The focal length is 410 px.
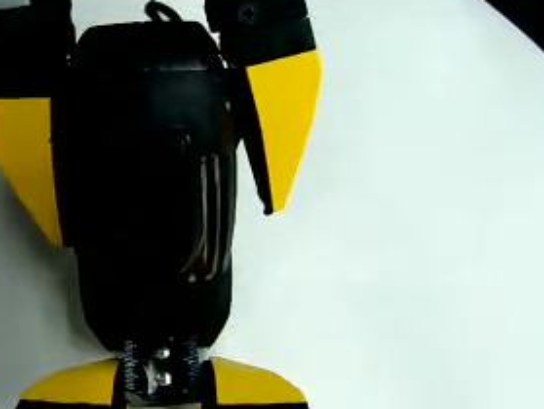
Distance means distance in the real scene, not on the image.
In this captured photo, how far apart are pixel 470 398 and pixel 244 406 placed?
10.1cm

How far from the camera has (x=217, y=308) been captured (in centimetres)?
11.8

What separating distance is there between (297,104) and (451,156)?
149 mm

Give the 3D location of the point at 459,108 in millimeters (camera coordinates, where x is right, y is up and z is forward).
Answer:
(130, 59, 256)

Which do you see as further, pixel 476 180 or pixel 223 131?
pixel 476 180

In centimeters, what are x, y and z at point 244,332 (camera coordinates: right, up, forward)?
(-0.8, -4.4, 14.0)

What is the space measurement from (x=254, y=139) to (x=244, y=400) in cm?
6.8

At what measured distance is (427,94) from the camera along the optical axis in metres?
0.259

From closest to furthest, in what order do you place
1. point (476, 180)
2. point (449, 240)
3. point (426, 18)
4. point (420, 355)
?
point (420, 355), point (449, 240), point (476, 180), point (426, 18)

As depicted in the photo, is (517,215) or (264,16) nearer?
(264,16)

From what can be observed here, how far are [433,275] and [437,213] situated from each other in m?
0.036

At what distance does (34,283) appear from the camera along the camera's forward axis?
135 millimetres

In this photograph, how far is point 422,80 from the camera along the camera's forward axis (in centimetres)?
27.0

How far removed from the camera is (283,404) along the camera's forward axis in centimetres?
8.9

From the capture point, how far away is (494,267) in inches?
6.89

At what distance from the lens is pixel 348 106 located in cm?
23.3

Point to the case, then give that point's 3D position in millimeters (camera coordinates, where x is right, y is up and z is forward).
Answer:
(151,174), at (-28, 7, 93)

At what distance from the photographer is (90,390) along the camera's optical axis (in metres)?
0.082
